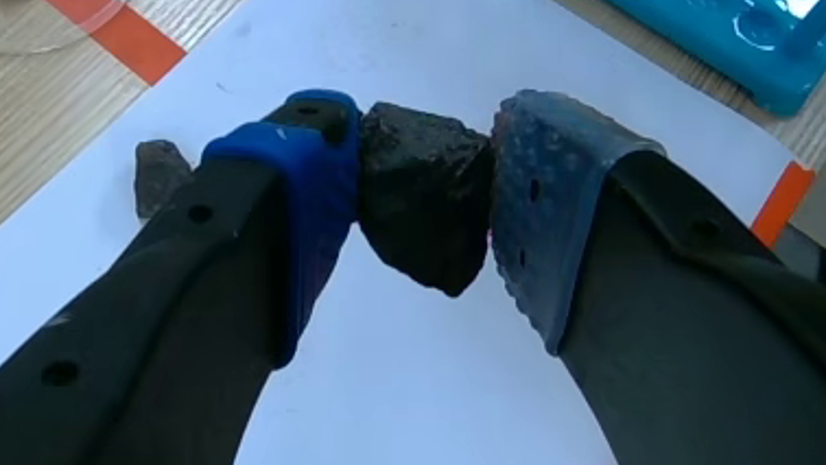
If I'm looking through this camera, how far away is the dark grey mineral chunk @ (425, 167)? In centimeters, please. Roughly is fine.
Around 14 cm
Does the dark grey mineral chunk @ (425, 167) stretch wider than 0.9 cm?
Yep
